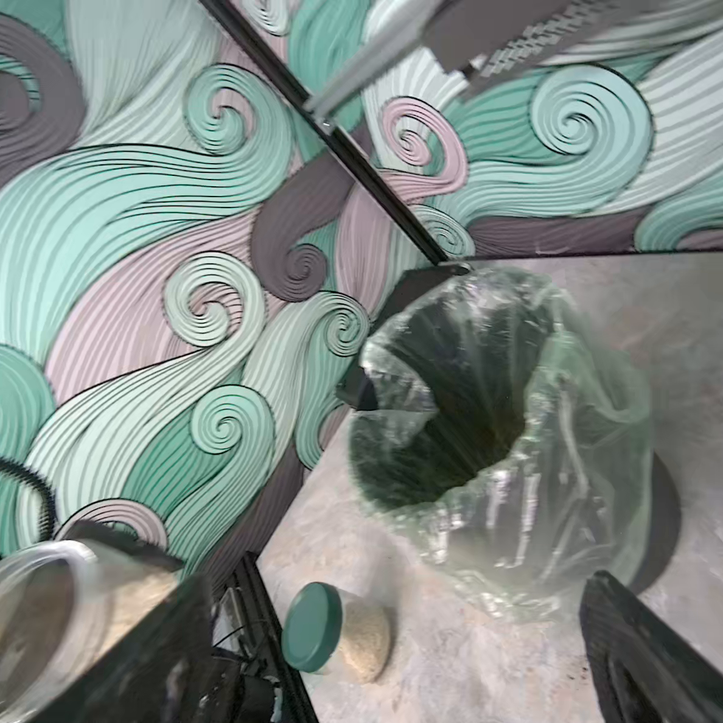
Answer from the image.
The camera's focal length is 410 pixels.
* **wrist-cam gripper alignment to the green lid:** 8.6 cm to the left / 36.7 cm down.
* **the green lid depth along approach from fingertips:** 22.9 cm.
